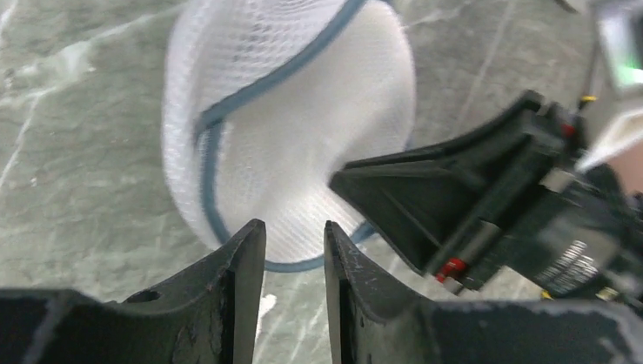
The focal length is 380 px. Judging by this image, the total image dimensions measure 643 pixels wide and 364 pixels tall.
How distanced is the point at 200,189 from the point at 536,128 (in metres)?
0.144

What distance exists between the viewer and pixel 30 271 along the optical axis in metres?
0.171

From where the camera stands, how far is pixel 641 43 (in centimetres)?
14.5

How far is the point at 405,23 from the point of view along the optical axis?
0.894 feet

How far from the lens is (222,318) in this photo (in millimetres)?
70

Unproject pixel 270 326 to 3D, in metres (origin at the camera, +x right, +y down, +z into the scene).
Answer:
(-0.035, 0.098, 0.254)

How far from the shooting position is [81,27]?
166 millimetres

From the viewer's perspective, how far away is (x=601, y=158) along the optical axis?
154 millimetres

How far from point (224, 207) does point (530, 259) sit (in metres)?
0.147

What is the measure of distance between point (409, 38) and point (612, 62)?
0.148 m

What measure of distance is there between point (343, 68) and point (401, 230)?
9.7 cm

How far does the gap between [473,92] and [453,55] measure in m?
0.042

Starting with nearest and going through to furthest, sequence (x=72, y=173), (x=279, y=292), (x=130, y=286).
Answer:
(x=72, y=173) → (x=130, y=286) → (x=279, y=292)

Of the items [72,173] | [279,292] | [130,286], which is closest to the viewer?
[72,173]

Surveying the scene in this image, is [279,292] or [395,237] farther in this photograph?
[279,292]

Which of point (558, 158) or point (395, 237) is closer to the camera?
point (558, 158)

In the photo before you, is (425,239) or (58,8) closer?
(58,8)

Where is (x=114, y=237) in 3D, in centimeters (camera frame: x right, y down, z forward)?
(-10.7, 2.8, 18.9)

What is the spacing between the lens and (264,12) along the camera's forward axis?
0.432 feet

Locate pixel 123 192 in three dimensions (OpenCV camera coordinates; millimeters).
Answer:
(-102, 5, 188)

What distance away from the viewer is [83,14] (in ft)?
0.543

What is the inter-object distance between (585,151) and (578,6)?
277 mm

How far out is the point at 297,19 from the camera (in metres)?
0.136
